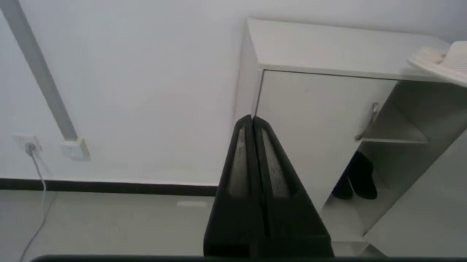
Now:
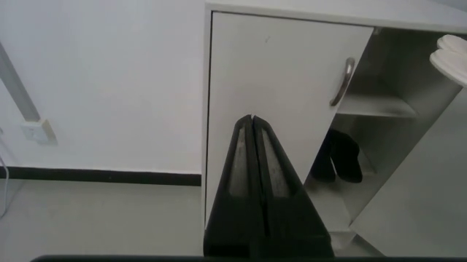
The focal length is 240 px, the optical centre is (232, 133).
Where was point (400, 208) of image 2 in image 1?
[412, 223]
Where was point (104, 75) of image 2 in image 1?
[141, 100]
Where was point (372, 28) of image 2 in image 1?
[396, 80]
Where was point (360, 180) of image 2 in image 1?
[375, 197]
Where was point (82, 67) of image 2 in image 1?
[121, 93]
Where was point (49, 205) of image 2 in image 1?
[83, 216]
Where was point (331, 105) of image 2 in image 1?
[356, 139]
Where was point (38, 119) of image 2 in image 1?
[75, 139]
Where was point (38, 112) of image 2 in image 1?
[76, 133]
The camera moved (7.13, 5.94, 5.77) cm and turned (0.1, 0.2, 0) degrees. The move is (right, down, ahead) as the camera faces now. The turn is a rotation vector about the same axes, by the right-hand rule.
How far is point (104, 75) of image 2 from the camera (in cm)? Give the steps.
In image 1: (141, 100)
Lens distortion: small
With the camera's turn undone = (141, 100) rotated by (-0.1, -0.2, 0) degrees = (140, 100)
Disparity in x = 140 - 104 = 36 px
Pixels from centre = 140 - 232 = -92 px
Depth = (focal length * move right - pixels from centre * move ahead) / disparity = (240 * 7.13 - (-92) * 5.77) / 36 = (1711.2 - (-530.84)) / 36 = 2242.04 / 36 = 62.3 cm
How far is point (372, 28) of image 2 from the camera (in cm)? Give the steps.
In image 1: (396, 80)
Lens distortion: small
With the camera's turn undone = (396, 80) rotated by (-0.1, -0.2, 0) degrees = (395, 81)
Disparity in y = 81 - 28 = 53 px
Pixels from centre = 81 - 133 = -52 px
Depth = (focal length * move down - pixels from centre * move ahead) / disparity = (240 * 5.94 - (-52) * 5.77) / 53 = (1425.6 - (-300.04)) / 53 = 1725.64 / 53 = 32.6 cm
